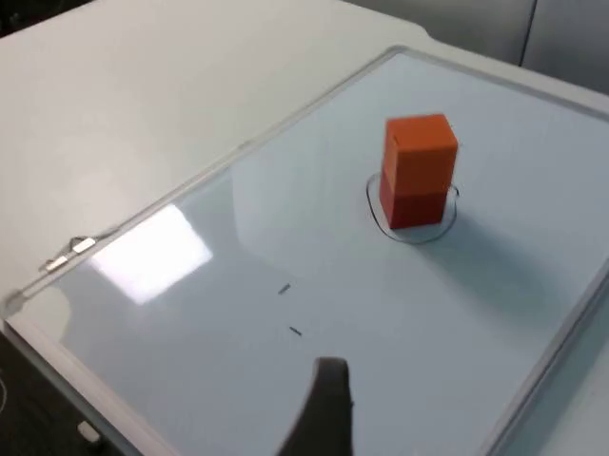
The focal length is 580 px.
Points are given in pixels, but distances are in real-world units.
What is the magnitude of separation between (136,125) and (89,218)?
16.4cm

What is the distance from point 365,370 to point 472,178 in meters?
0.253

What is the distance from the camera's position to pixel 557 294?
483mm

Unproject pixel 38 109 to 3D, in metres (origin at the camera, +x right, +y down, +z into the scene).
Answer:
(-0.332, -0.170, 0.734)

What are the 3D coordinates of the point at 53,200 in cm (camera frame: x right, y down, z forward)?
(-25.8, -4.5, 60.5)

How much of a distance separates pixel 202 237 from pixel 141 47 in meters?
0.429

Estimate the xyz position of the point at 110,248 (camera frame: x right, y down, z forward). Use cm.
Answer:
(-18.0, 0.4, 54.6)

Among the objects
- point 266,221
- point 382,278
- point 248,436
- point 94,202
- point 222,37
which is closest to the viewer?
point 248,436

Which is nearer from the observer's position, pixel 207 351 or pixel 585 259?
pixel 207 351

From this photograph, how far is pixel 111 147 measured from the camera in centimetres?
66.8

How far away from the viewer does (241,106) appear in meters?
0.718

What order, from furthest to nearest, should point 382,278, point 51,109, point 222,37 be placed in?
point 222,37, point 51,109, point 382,278

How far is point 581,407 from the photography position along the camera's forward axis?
0.417 m

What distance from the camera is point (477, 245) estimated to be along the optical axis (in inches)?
20.62

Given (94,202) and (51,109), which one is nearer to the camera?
(94,202)

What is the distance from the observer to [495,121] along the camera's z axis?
2.161 feet

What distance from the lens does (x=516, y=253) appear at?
1.693 ft

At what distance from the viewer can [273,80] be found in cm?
76.1

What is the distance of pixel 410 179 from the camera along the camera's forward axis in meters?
0.488

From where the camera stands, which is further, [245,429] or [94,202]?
[94,202]

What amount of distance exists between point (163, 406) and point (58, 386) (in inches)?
3.46

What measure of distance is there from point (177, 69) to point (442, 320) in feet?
1.718

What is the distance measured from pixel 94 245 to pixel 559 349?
0.414 meters
